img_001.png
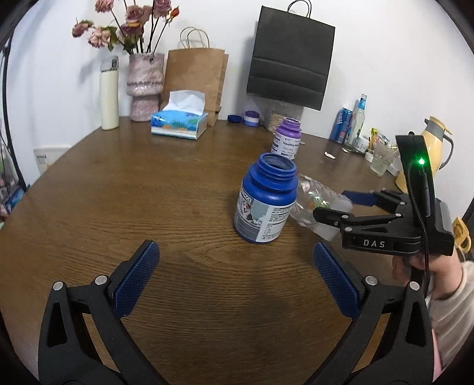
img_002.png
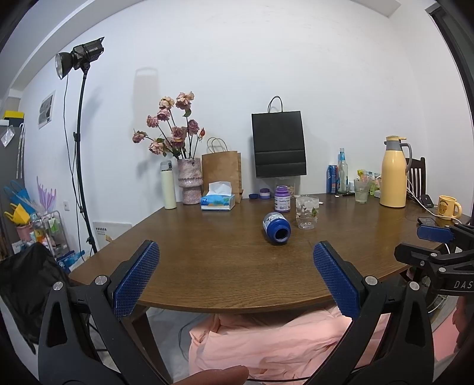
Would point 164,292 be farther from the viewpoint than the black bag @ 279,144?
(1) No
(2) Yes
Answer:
1
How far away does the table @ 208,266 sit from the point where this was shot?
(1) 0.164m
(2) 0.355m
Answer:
2
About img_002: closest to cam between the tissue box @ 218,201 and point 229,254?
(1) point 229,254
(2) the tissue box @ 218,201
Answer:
1
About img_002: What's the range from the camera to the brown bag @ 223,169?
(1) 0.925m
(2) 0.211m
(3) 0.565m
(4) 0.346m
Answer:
1
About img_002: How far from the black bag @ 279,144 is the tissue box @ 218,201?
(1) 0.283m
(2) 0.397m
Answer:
2
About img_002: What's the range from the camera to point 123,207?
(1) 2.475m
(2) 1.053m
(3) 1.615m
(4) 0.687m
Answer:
2
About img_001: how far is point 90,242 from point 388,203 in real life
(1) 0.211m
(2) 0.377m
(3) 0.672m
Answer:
2
